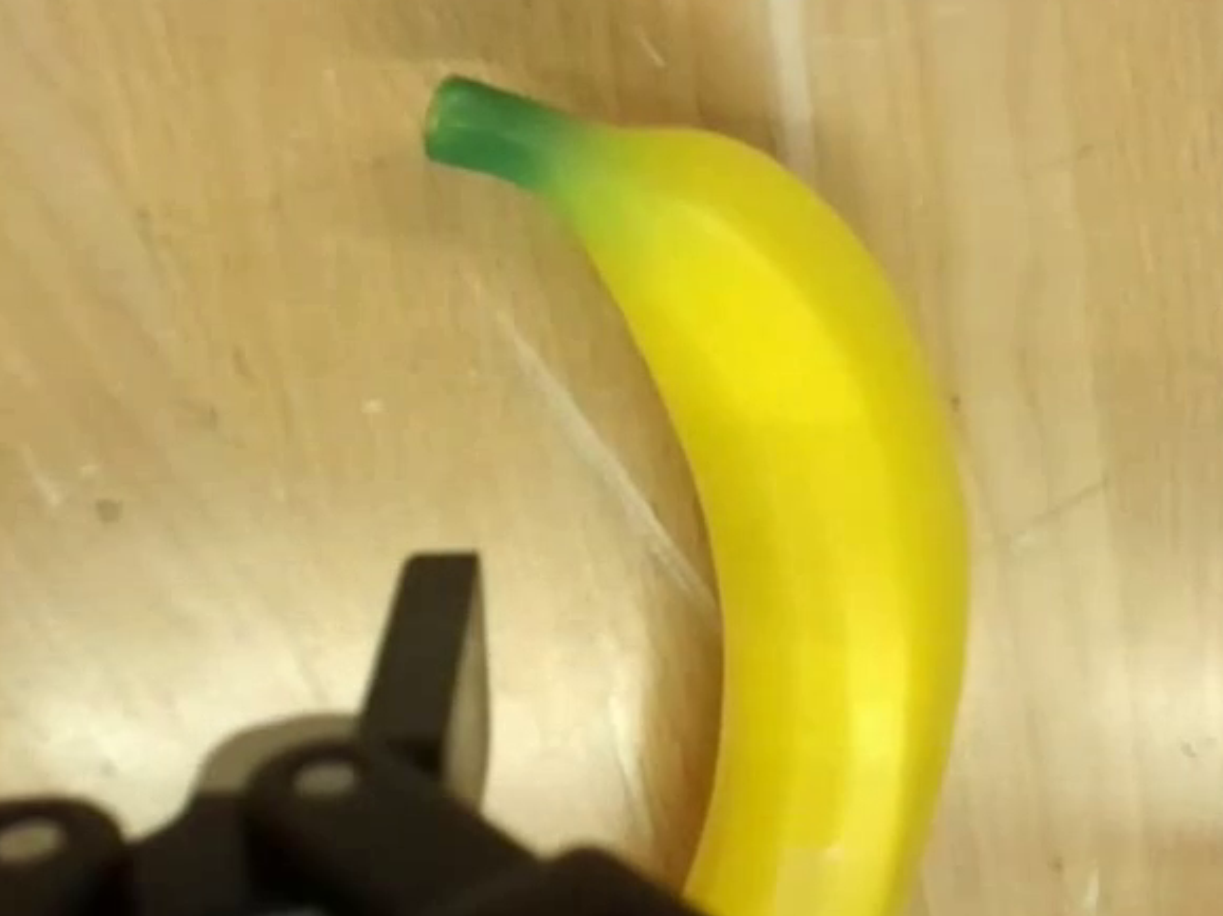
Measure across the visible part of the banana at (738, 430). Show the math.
Actual size ≈ 12.5 cm
Edges: (632, 128), (903, 901)
Size in the image = √((903 - 632)² + (901 - 128)²) = 819 px
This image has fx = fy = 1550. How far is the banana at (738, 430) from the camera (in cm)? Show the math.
Distance = focal length × actual size / size in the image = 1550 × 12.5 / 819 = 23.7 cm
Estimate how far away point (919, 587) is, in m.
0.225
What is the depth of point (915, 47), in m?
0.214
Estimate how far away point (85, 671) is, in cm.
22.7
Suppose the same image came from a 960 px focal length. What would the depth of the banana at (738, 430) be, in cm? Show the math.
Distance = focal length × actual size / size in the image = 960 × 12.5 / 819 = 14.7 cm
